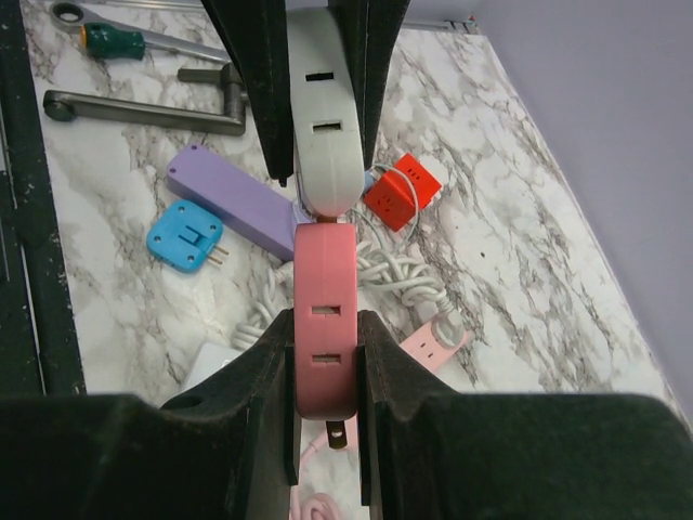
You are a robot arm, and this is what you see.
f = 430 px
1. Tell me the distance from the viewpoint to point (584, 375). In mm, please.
It's about 562 mm away.
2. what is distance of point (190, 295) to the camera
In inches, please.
16.2 in, roughly.
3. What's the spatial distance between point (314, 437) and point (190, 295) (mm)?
It comes to 182 mm.
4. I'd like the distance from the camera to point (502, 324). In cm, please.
The camera is 54.2 cm from point (502, 324).
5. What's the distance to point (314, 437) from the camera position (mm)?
Somewhere near 407 mm.
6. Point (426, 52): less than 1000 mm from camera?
yes
